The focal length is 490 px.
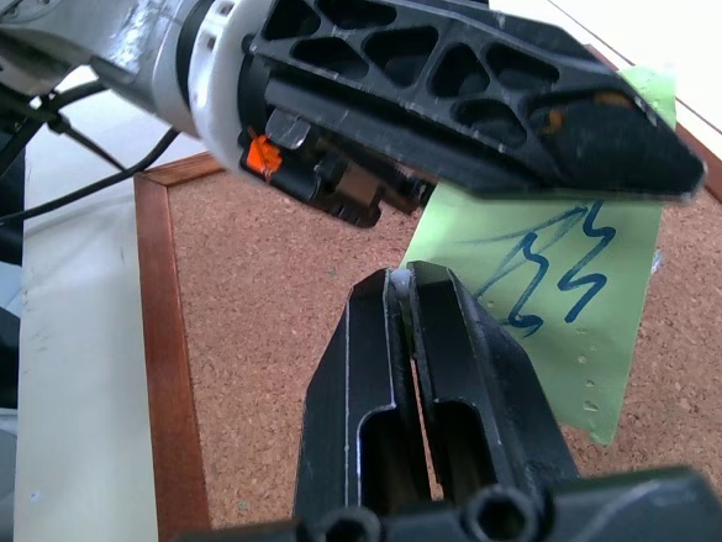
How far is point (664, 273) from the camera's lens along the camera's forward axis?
215 mm

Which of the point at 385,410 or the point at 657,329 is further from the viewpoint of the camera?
the point at 657,329

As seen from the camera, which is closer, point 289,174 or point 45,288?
point 289,174

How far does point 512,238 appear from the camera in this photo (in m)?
0.10

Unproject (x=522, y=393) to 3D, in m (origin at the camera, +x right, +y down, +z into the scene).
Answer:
(0.022, 0.016, 0.065)

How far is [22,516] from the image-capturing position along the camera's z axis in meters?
0.18

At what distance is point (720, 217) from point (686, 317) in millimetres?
64

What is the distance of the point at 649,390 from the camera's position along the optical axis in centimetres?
18.6

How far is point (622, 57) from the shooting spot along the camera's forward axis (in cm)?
31.9

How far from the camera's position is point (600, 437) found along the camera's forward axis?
94 mm

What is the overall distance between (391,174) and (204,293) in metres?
0.14

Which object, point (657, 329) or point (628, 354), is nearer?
point (628, 354)

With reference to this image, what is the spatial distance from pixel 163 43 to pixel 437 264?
3.74 inches

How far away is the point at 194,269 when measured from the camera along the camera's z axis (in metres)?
0.23

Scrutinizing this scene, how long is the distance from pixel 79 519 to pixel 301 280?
0.13 metres

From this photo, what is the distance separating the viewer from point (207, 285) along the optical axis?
0.750 feet

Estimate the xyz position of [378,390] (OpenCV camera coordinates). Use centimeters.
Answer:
(0.2, 1.6, 6.5)

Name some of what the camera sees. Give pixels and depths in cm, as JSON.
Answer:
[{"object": "green note", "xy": [569, 285], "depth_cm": 9.6}]
